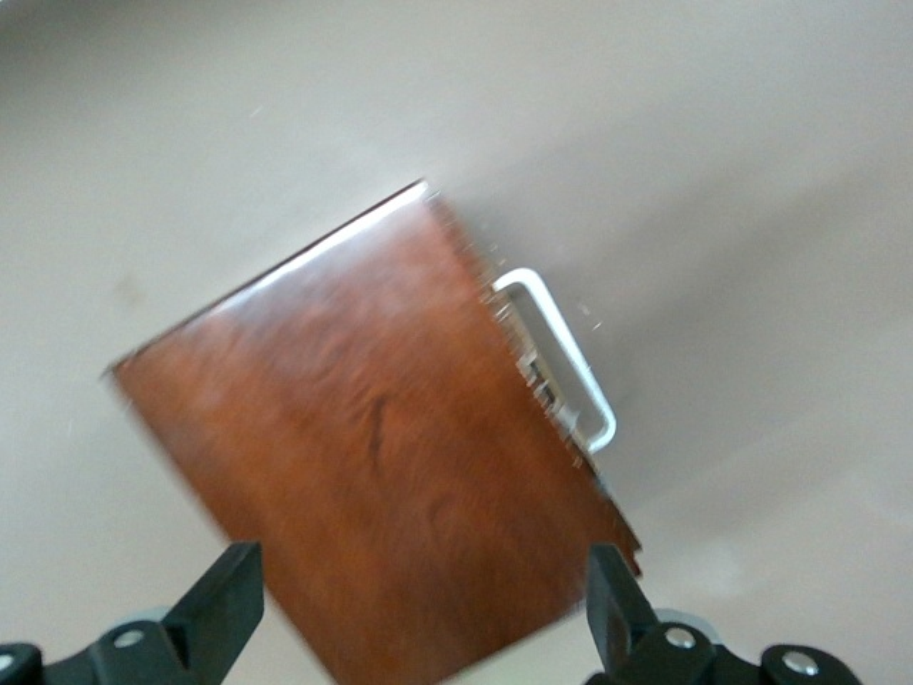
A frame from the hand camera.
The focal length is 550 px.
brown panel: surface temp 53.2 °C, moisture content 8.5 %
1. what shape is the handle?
It's a U-shaped bar with rounded corners.
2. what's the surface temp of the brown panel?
The brown panel's surface temp is 53.2 °C.
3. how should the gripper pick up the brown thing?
Grip it by the metal handle and keep clear of the rough, splintered edge.
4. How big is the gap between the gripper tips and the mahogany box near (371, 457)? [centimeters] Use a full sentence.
The Euclidean distance from the gripper fingertips to the mahogany box near (371, 457) is 24.1 centimetres.
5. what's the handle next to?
It's on the rough, chipped edge of the brown panel.
